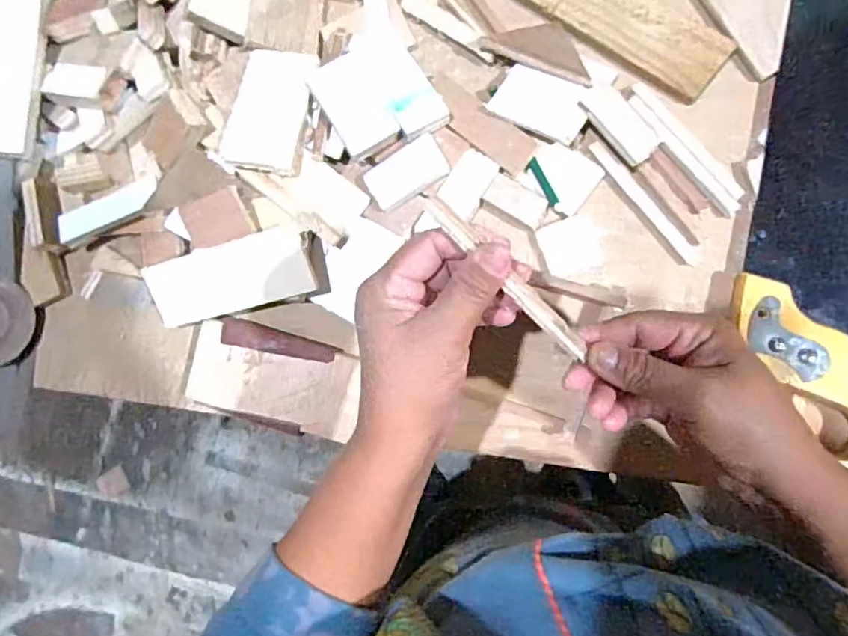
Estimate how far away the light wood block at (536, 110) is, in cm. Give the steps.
Edge pixels: (499, 85), (586, 122)
True span ≈ 7.4 cm
Span in pixels = √((586 − 499)² + (122 − 85)²) = 95 px
Focal length ≈ 560 px
Depth = focal length × true span ÷ span in pixels = 560 × 7.4 ÷ 95 = 43.6 cm
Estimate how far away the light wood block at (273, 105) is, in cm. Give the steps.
Edge pixels: (279, 51), (255, 169)
True span ≈ 10.0 cm
Span in pixels = √((279 − 255)² + (169 − 51)²) = 120 px
Depth = focal length × true span ÷ span in pixels = 560 × 10.0 ÷ 120 = 46.7 cm
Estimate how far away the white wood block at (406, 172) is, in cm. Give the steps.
Edge pixels: (371, 196), (441, 151)
True span ≈ 6.7 cm
Span in pixels = √((441 − 371)² + (196 − 151)²) = 83 px
Depth = focal length × true span ÷ span in pixels = 560 × 6.7 ÷ 83 = 45.2 cm
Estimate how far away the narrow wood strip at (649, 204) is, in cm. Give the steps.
Edge pixels: (590, 143), (697, 263)
True span ≈ 12.5 cm
Span in pixels = √((697 − 590)² + (263 − 143)²) = 161 px
Depth = focal length × true span ÷ span in pixels = 560 × 12.5 ÷ 161 = 43.5 cm
